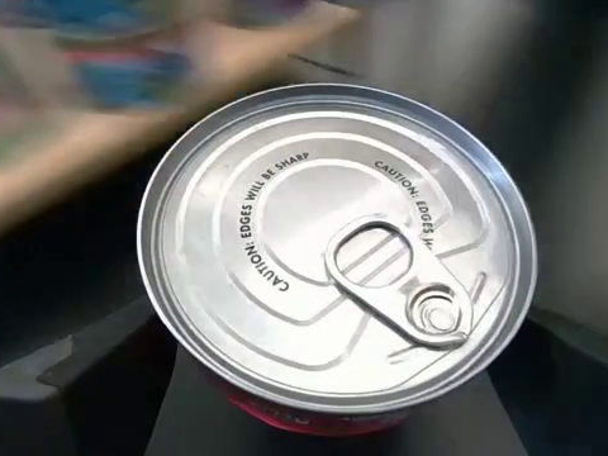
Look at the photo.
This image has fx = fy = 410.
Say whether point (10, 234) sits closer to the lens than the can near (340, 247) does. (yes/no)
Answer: No.
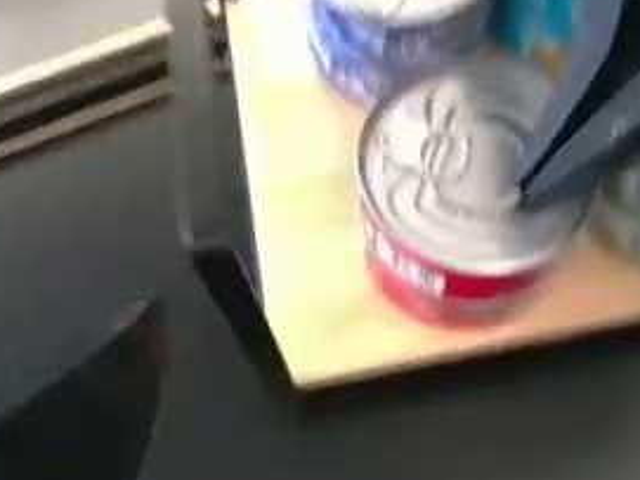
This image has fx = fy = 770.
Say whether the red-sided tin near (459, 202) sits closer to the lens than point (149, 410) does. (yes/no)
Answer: No.
